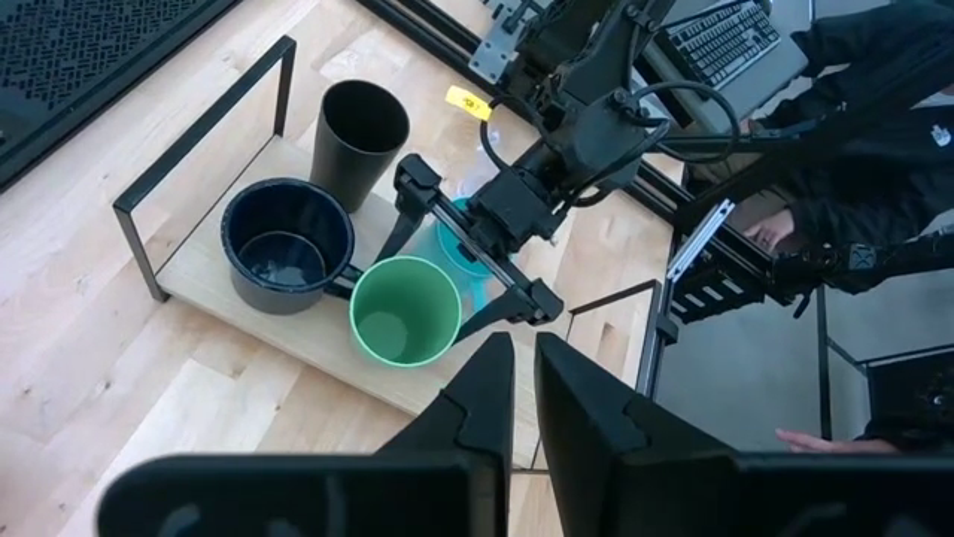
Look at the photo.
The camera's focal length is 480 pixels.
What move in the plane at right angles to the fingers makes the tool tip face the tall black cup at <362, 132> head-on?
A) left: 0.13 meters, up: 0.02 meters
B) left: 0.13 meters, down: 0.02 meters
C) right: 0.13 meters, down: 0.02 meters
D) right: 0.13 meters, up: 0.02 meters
A)
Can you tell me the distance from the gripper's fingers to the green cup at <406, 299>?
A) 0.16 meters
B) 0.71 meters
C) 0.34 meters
C)
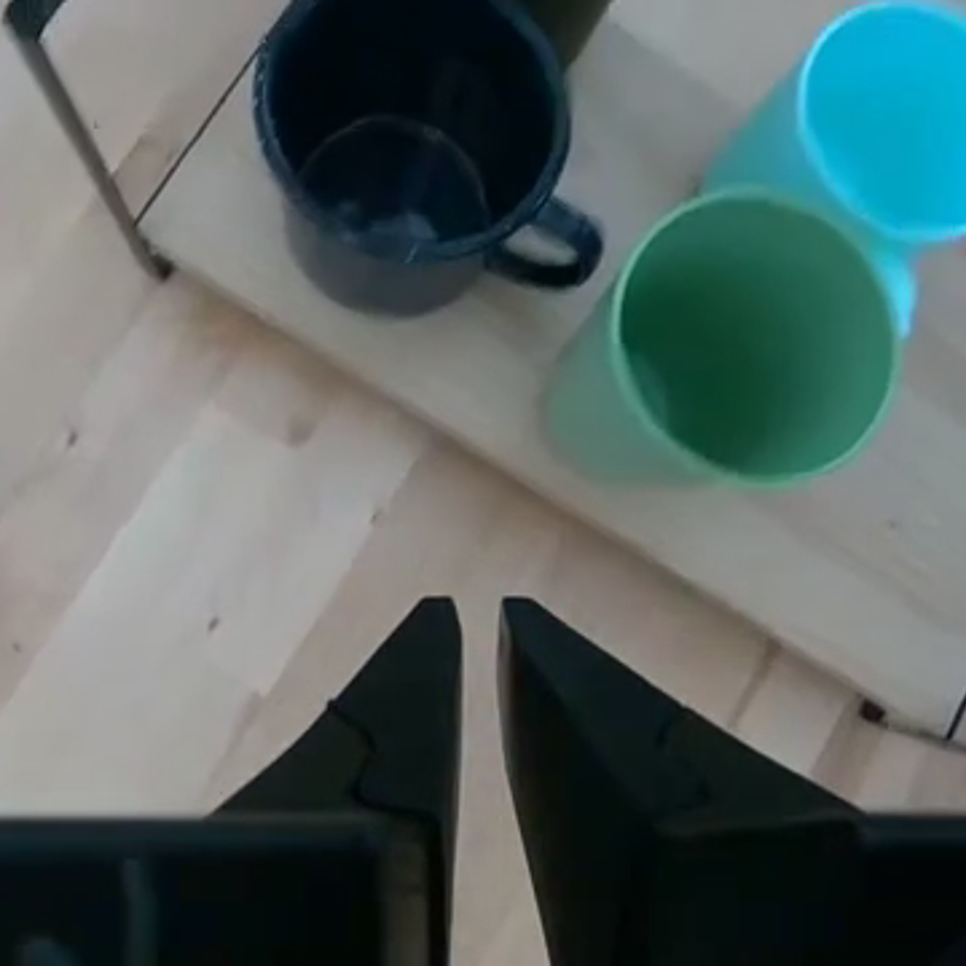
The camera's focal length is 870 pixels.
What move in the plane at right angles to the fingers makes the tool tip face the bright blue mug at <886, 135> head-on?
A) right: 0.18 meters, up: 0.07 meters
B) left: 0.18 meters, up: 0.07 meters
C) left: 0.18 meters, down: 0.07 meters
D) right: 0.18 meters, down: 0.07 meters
A)
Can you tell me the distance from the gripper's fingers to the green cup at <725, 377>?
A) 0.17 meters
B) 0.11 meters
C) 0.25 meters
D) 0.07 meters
C)
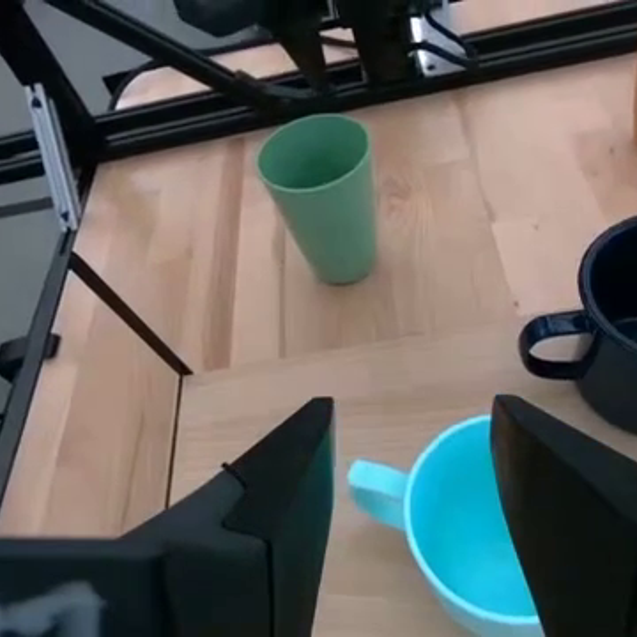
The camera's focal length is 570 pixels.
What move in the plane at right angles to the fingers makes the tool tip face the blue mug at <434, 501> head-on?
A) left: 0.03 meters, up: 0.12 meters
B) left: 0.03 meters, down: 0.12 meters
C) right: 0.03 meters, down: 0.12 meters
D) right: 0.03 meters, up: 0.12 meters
C)
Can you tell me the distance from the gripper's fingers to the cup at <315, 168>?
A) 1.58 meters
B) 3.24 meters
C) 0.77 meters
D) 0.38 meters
D)
